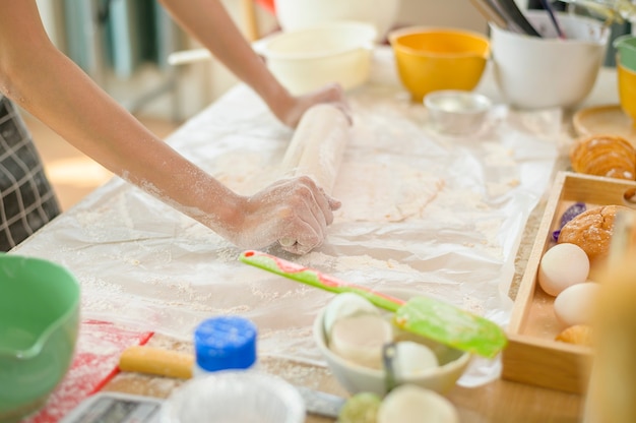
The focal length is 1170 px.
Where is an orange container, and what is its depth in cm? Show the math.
Location: (439, 59)
Edge pixels: (395, 59), (487, 59)
Size in pixels = 487 - 395 = 92 px
Actual size ~ 14.9 cm
Depth = focal length * actual size / size in pixels = 1170 * 14.9 / 92 = 189.5 cm
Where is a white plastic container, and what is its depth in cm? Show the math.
Location: (320, 55)
Edge pixels: (265, 60), (372, 50)
Size in pixels = sqrt((372 - 265)**2 + (60 - 50)**2) = 107 px
Actual size ~ 17.7 cm
Depth = focal length * actual size / size in pixels = 1170 * 17.7 / 107 = 193.5 cm
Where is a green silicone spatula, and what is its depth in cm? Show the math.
Location: (405, 311)
Edge pixels: (241, 254), (505, 346)
Size in pixels = sqrt((505 - 241)**2 + (346 - 254)**2) = 280 px
Actual size ~ 27.9 cm
Depth = focal length * actual size / size in pixels = 1170 * 27.9 / 280 = 116.6 cm
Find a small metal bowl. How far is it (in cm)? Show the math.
Location: (457, 111)
Edge pixels: (427, 109), (488, 114)
Size in pixels = sqrt((488 - 427)**2 + (114 - 109)**2) = 61 px
Actual size ~ 9.5 cm
Depth = focal length * actual size / size in pixels = 1170 * 9.5 / 61 = 182.2 cm
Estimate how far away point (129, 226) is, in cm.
152.2
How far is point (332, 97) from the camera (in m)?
1.803
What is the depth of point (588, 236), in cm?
138.1
